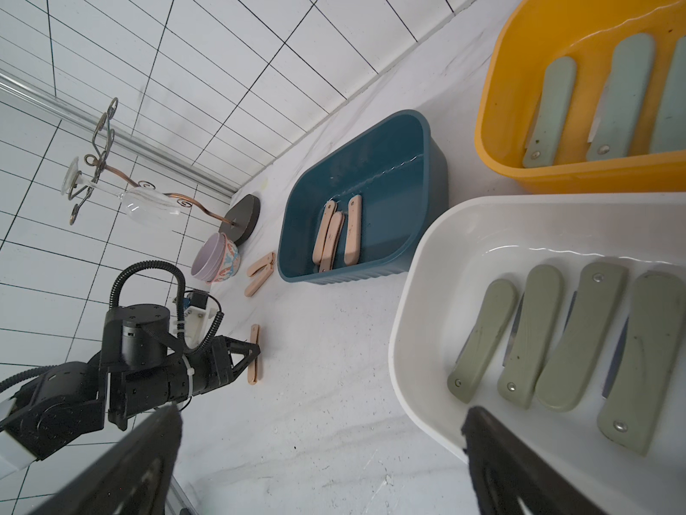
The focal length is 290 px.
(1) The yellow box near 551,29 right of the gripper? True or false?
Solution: True
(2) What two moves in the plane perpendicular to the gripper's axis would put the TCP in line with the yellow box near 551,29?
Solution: 19.3 cm right; 14.0 cm up
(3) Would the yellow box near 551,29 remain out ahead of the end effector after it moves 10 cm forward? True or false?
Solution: True
